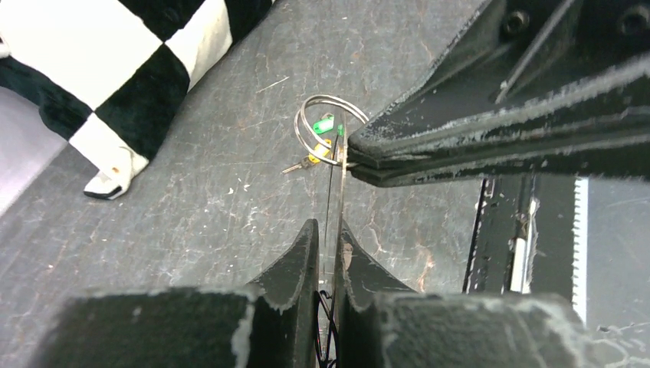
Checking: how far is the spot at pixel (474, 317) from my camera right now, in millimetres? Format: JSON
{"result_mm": 32}

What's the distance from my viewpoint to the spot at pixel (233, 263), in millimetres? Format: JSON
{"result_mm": 447}

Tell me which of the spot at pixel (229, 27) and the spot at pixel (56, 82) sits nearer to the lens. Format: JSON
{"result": "spot at pixel (56, 82)"}

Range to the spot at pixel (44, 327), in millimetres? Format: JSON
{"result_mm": 429}

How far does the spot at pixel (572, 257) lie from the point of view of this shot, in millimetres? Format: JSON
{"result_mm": 401}

